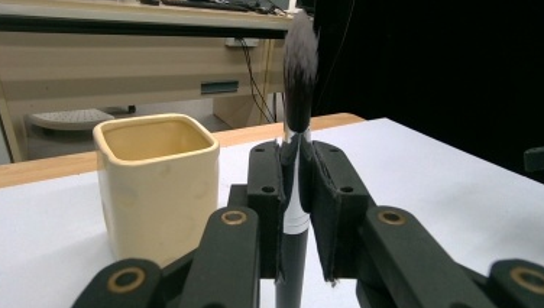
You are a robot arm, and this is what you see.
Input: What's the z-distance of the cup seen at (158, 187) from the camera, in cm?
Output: 21.8 centimetres
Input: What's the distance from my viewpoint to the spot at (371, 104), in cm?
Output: 166.5 centimetres
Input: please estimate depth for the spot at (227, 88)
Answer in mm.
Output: 1688 millimetres
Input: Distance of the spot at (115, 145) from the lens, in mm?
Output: 259 millimetres
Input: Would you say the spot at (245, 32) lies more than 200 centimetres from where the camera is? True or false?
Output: false
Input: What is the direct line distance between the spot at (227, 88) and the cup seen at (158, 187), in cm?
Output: 152.6 centimetres
